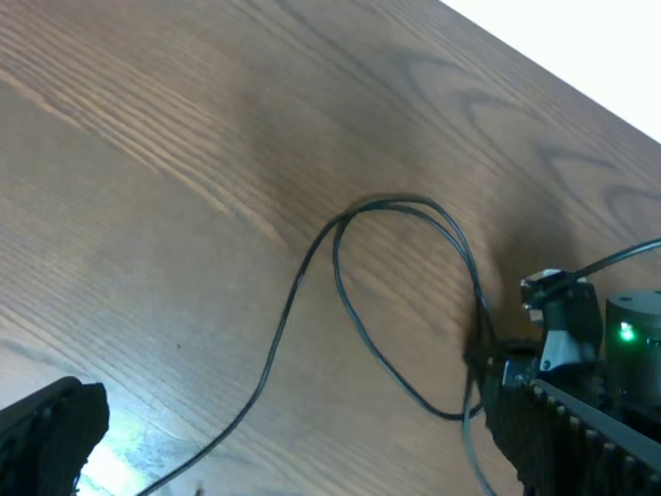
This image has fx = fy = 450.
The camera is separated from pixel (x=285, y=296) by sixteen inches.
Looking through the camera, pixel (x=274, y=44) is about eighteen inches away.
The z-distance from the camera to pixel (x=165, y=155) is sixteen inches.
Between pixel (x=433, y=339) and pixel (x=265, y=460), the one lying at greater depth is pixel (x=433, y=339).
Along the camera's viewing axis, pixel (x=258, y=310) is sixteen inches out.
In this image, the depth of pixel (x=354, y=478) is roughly sixteen inches.
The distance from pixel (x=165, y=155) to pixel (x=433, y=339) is twelve inches.
